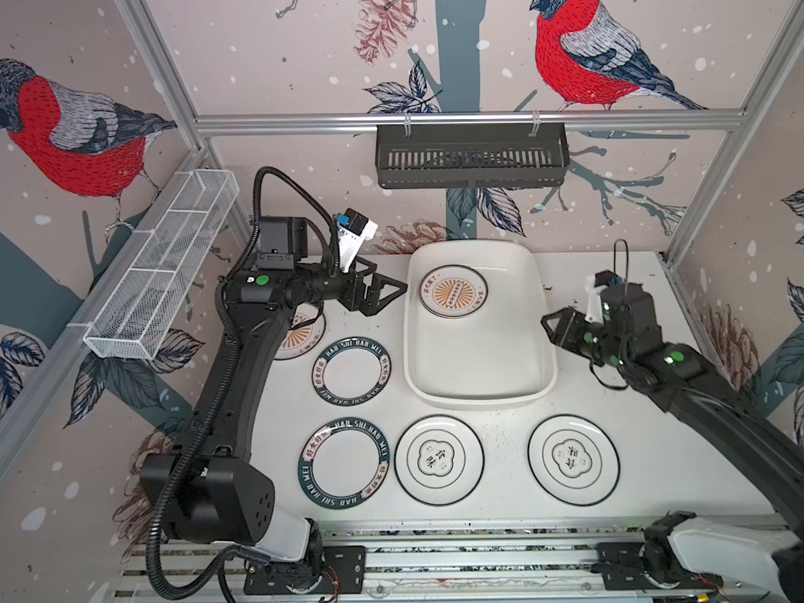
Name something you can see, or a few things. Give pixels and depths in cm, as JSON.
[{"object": "black hanging wire basket", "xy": [409, 156], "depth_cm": 95.6}, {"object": "horizontal aluminium frame bar", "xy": [210, 124], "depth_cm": 93.5}]
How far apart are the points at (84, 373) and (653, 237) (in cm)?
131.6
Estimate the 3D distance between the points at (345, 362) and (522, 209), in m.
0.609
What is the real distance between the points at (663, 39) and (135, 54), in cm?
100.7
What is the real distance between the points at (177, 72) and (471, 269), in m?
0.784
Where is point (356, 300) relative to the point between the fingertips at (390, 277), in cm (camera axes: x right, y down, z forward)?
-4.1, 4.0, -8.9
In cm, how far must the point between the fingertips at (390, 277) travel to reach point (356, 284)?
11.1
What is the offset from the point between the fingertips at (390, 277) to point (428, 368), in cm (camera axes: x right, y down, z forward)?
5.7, 20.1, 24.4
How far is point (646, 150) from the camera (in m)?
1.026
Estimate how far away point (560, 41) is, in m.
0.854
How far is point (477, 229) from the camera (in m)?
1.208
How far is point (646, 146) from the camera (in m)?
1.021
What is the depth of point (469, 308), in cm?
109.9
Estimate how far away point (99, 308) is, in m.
0.666
